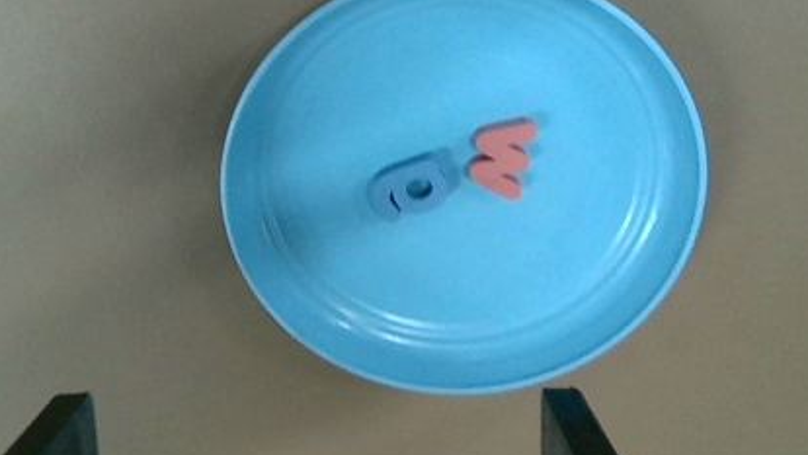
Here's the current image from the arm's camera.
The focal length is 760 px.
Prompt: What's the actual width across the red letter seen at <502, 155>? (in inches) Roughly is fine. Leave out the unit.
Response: 1

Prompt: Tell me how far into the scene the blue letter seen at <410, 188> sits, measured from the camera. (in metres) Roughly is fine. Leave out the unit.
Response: 0.33

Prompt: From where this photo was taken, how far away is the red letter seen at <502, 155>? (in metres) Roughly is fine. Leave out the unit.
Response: 0.32

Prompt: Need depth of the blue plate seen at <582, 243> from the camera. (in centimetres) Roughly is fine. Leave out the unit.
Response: 33

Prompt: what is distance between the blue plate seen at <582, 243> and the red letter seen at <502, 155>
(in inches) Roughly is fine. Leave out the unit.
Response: 2

